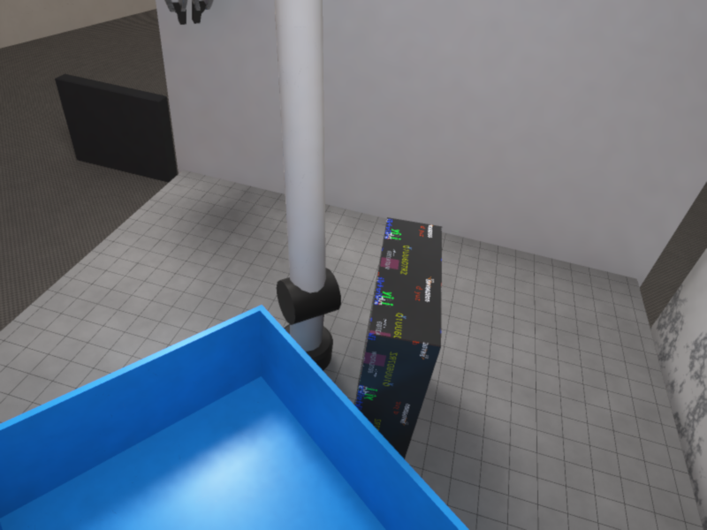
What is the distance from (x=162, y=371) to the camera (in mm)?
512

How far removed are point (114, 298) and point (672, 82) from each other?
2.699 feet

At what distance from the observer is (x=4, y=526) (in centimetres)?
47.4

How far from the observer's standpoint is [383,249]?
50.5cm

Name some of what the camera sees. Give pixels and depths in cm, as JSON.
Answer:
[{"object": "box", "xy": [402, 330], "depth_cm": 42.2}]

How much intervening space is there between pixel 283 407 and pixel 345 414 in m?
0.142

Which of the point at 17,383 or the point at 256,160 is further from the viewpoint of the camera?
the point at 256,160

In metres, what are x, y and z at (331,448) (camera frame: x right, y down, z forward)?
(-0.023, 0.196, 0.541)

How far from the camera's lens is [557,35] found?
0.686m

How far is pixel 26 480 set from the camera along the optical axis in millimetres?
474

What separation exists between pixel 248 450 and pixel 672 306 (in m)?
0.767

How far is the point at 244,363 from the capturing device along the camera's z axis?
1.956 feet

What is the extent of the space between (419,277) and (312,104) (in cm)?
18.9

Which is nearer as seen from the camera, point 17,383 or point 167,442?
point 167,442

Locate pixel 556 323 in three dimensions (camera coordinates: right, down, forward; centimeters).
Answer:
(30.8, 8.9, 76.9)

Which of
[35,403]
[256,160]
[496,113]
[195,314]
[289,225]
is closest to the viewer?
[289,225]

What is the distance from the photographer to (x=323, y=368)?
25.53 inches

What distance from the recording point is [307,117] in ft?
1.546
